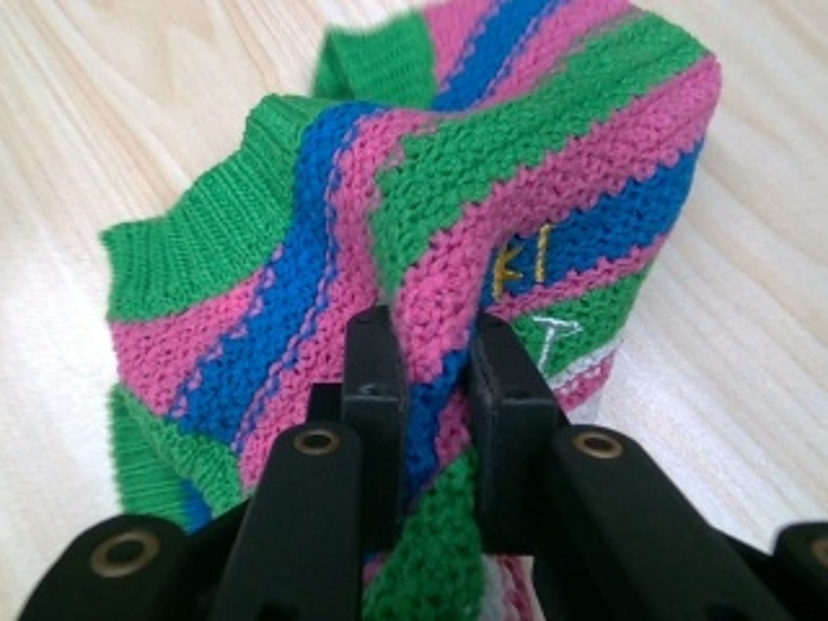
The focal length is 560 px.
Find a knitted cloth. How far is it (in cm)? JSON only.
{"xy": [456, 187], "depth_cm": 9.6}
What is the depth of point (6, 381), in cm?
15.4
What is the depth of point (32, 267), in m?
0.162
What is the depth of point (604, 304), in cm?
12.1
